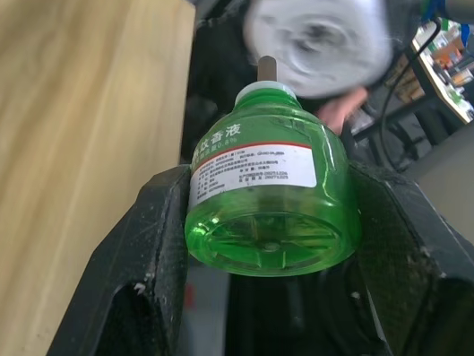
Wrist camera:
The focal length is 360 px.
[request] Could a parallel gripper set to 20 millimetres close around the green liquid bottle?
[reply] No
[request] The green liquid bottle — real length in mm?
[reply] Probably 56 millimetres.
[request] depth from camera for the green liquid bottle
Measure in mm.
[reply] Looks like 71 millimetres.
